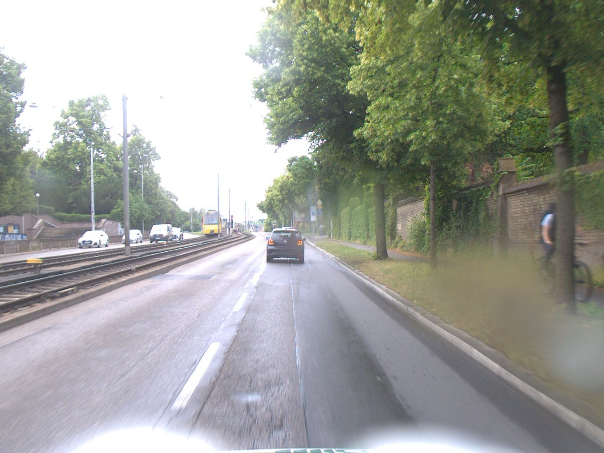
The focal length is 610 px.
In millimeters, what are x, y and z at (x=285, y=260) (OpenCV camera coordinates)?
(-722, 1371, 25844)

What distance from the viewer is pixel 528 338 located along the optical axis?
23.8ft

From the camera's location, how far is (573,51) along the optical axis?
8.02 metres

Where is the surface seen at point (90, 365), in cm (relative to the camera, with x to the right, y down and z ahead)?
(-227, 142, 650)

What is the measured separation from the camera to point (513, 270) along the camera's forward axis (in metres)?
17.0

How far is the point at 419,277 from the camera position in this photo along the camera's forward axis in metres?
14.5

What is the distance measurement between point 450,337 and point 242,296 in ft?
18.2

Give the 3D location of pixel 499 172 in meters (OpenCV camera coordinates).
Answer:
(6.24, -1.63, 19.37)

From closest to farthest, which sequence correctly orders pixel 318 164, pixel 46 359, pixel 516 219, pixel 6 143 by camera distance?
pixel 46 359, pixel 516 219, pixel 6 143, pixel 318 164

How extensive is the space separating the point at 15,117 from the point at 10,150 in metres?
2.36

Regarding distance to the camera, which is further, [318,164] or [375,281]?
[318,164]

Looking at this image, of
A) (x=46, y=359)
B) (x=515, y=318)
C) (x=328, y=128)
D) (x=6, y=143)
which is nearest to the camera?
(x=46, y=359)

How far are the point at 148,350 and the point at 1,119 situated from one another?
39.4 meters

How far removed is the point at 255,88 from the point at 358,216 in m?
23.7

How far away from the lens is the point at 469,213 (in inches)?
880

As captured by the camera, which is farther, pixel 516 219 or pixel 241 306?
pixel 516 219

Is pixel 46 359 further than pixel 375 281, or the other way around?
pixel 375 281

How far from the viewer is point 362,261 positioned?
22.2 metres

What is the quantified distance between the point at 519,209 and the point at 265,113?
9829 millimetres

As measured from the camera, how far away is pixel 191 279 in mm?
16731

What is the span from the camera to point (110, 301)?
38.7 feet

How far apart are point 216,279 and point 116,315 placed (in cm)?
678

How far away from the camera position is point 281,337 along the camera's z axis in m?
8.39
